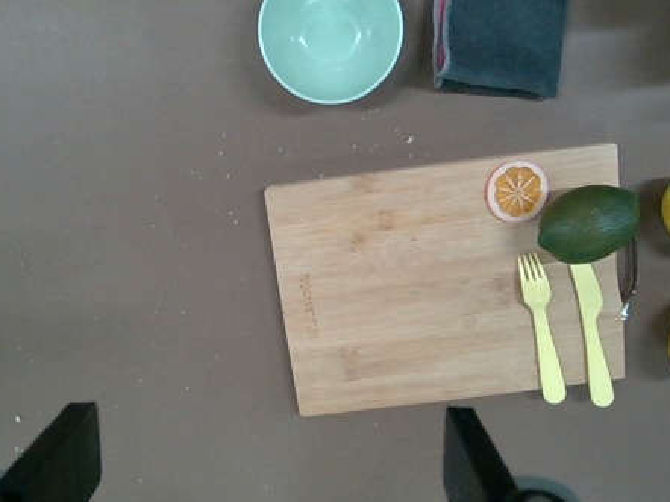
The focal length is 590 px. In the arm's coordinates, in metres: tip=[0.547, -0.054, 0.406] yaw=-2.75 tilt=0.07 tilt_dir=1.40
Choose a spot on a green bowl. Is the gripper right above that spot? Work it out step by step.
Green bowl: at (331, 15)
Where the gripper would land: (315, 198)
Offset right in the picture ≈ 0.017 m
Offset up in the picture ≈ 0.165 m
Picture right, in the arm's axes = (cos(yaw), sin(yaw)) = (cos(-2.75), sin(-2.75)) = (-0.924, -0.382)
Picture up, in the arm's axes = (-sin(yaw), cos(yaw)) = (0.382, -0.924)
Move = offset right * picture right + offset up * picture up = 0.017 * (-0.924, -0.382) + 0.165 * (0.382, -0.924) = (0.047, -0.159) m
New position = tip + move = (0.547, -0.054) + (0.047, -0.159) = (0.594, -0.213) m
Length of the move = sqrt(0.047^2 + (-0.159)^2) = 0.166 m
Lined up (within 0.02 m)? 0.166 >= 0.02, so no
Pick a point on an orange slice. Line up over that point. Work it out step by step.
Orange slice: at (516, 193)
Where the gripper would land: (315, 198)
Offset right in the picture ≈ 0.186 m
Offset up in the picture ≈ 0.004 m
Picture right, in the arm's axes = (cos(yaw), sin(yaw)) = (cos(-2.75), sin(-2.75)) = (-0.924, -0.382)
Picture up, in the arm's axes = (-sin(yaw), cos(yaw)) = (0.382, -0.924)
Move = offset right * picture right + offset up * picture up = 0.186 * (-0.924, -0.382) + 0.004 * (0.382, -0.924) = (-0.170, -0.075) m
New position = tip + move = (0.547, -0.054) + (-0.170, -0.075) = (0.377, -0.129) m
Length of the move = sqrt((-0.170)^2 + (-0.075)^2) = 0.186 m
Already lined up (within 0.02 m)? 0.186 >= 0.02, so no
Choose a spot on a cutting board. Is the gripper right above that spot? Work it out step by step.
Cutting board: at (405, 311)
Where the gripper would land: (315, 198)
Offset right in the picture ≈ 0.086 m
Offset up in the picture ≈ -0.112 m
Picture right, in the arm's axes = (cos(yaw), sin(yaw)) = (cos(-2.75), sin(-2.75)) = (-0.924, -0.382)
Picture up, in the arm's axes = (-sin(yaw), cos(yaw)) = (0.382, -0.924)
Move = offset right * picture right + offset up * picture up = 0.086 * (-0.924, -0.382) + (-0.112) * (0.382, -0.924) = (-0.122, 0.071) m
New position = tip + move = (0.547, -0.054) + (-0.122, 0.071) = (0.425, 0.017) m
Length of the move = sqrt((-0.122)^2 + 0.071^2) = 0.141 m
Lined up (within 0.02 m)? 0.141 >= 0.02, so no
